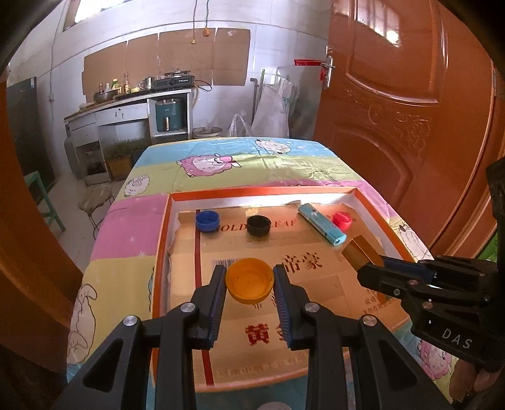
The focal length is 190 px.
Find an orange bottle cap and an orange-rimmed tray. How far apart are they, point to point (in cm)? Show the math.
Orange bottle cap: at (249, 281), depth ~ 11.6 cm
Orange-rimmed tray: at (357, 191), depth ~ 29.6 cm
Offset across the image ~ 20.4 cm
Depth offset = 29.6 - 11.6 = 18.0 cm
Distance = sqrt(offset across the image**2 + depth offset**2) = sqrt(20.4**2 + 18.0**2) = 27.2 cm
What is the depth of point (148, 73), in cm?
128.2
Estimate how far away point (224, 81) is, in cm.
155.6
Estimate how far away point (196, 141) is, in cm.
50.4
